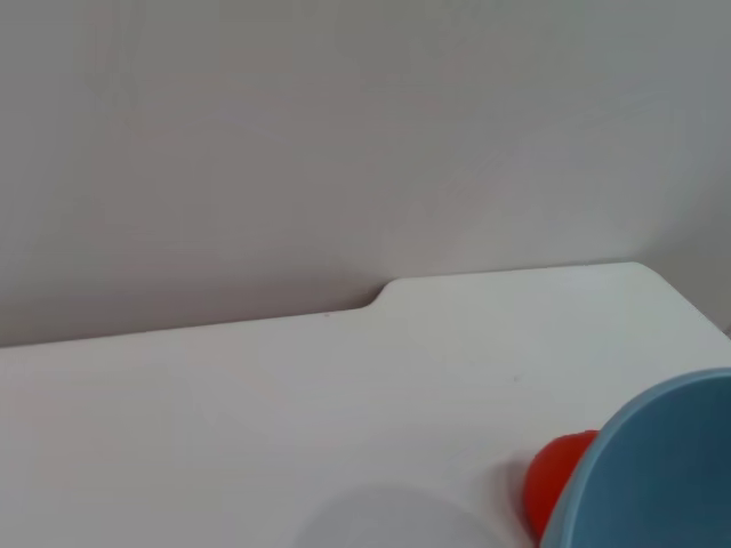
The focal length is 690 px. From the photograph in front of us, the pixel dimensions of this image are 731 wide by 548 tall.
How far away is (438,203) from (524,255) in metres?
0.159

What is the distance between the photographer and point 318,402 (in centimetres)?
36.9

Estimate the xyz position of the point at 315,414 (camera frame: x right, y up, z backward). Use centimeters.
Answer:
(-2.2, -7.2, -36.1)

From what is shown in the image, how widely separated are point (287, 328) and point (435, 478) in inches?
4.69

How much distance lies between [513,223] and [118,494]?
14.14 inches

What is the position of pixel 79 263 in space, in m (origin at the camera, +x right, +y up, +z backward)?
(-0.132, 0.007, -0.333)

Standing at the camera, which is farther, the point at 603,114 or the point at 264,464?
the point at 603,114

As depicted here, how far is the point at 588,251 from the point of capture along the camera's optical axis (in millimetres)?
656

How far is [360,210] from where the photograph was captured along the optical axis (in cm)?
42.1

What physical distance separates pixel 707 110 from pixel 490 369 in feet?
0.979

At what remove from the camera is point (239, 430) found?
331 millimetres

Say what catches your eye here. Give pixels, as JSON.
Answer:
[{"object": "orange-red fruit", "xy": [556, 492]}]

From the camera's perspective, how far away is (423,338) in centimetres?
45.9

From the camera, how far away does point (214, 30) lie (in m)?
0.282

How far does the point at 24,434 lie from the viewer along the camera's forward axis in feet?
0.925

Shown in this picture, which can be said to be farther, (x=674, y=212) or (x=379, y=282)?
(x=674, y=212)

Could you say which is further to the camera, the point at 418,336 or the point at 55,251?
the point at 418,336

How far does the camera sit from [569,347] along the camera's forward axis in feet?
1.754
